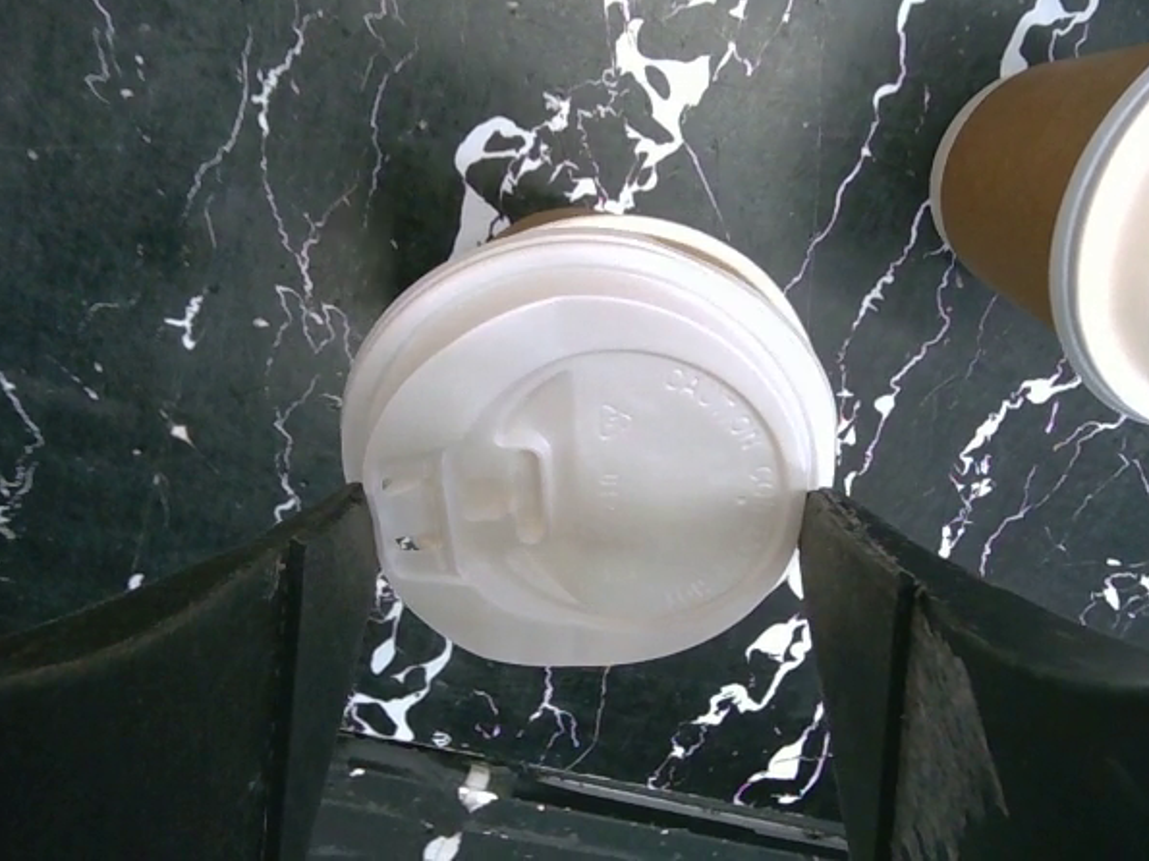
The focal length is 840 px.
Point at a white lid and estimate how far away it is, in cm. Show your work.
Pixel: (586, 427)
Opposite edges: (512, 239), (675, 651)
Span in the image = √((675 - 512)² + (651 - 239)²) = 443 px
Physical span ≈ 7.9 cm
Depth = focal length · physical span / span in the image = 840 · 7.9 / 443 = 15.0 cm
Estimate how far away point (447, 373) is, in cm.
13.3
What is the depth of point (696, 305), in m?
0.135
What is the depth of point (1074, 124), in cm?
17.9
